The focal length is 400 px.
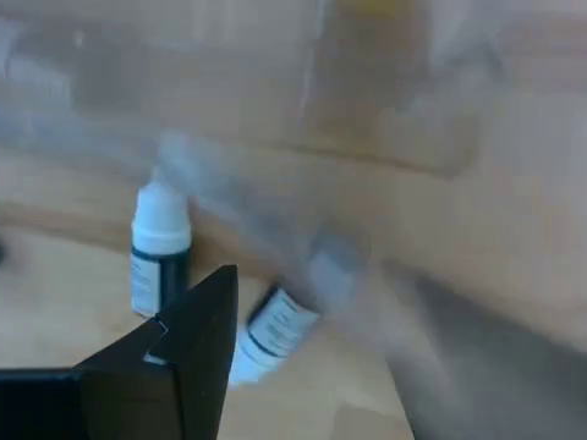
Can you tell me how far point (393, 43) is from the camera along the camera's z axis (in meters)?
0.101

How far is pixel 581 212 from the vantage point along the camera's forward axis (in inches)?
4.23

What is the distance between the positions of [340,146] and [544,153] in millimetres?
52

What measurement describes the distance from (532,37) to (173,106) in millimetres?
95

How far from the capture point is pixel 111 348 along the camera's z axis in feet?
0.203

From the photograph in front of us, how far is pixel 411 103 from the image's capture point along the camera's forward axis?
4.13 inches

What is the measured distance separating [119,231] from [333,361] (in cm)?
8.7

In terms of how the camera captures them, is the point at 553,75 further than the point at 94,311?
No

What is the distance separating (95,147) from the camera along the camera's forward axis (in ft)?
0.409

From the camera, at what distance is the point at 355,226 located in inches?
4.71

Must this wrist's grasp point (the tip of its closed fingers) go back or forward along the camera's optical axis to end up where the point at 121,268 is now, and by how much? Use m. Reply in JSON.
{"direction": "forward", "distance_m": 0.031}

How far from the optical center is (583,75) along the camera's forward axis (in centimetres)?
9.6

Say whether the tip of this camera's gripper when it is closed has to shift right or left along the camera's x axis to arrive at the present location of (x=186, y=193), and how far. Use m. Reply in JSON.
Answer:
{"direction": "left", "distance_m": 0.040}

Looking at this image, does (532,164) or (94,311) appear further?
(94,311)

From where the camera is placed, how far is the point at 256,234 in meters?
0.126

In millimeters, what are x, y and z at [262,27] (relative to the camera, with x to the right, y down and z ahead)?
(-8, -51, 104)

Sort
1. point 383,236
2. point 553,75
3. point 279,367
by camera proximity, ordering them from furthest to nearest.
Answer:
point 279,367, point 383,236, point 553,75

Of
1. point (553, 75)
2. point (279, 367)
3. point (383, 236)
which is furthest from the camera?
point (279, 367)

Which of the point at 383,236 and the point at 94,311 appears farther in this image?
the point at 94,311

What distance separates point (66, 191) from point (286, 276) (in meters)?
0.081

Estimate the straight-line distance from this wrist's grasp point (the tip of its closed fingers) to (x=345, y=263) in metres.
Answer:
0.019

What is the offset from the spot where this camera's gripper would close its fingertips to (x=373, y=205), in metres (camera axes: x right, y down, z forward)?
(0.017, -0.023, 0.007)

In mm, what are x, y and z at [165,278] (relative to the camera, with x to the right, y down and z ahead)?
(-38, 17, 116)

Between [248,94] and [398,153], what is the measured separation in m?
0.044

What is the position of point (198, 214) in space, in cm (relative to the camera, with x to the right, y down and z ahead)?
(-3.1, -0.2, 12.7)

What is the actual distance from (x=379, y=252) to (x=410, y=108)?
0.140 ft

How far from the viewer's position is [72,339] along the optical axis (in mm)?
157
